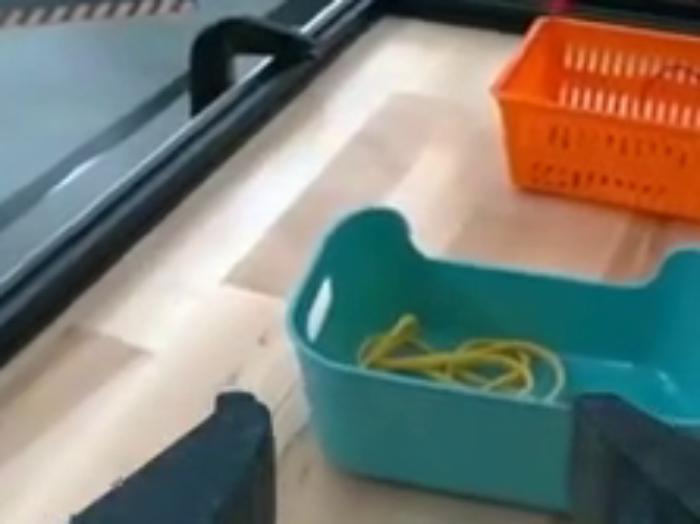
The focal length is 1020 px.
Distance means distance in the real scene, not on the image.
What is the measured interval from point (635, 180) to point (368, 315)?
173 millimetres

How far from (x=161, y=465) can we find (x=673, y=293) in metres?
0.333

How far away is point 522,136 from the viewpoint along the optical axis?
51.3 centimetres

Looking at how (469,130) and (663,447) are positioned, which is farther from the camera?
(469,130)

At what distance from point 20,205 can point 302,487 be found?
6.246ft

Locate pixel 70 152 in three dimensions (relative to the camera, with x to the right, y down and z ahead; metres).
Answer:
(-0.644, -0.253, 2.334)

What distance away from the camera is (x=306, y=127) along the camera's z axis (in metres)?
0.593

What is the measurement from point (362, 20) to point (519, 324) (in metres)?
0.361

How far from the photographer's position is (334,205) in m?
0.523

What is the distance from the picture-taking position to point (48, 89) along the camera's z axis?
2.604m

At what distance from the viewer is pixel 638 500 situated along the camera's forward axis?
0.086 meters

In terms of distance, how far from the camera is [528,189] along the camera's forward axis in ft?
1.755

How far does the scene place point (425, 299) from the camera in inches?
16.45

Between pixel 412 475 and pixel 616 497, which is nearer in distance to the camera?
pixel 616 497

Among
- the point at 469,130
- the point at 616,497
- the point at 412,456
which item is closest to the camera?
the point at 616,497

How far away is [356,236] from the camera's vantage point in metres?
0.400

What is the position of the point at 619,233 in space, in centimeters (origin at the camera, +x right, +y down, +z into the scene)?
(13.2, -1.4, 50.2)
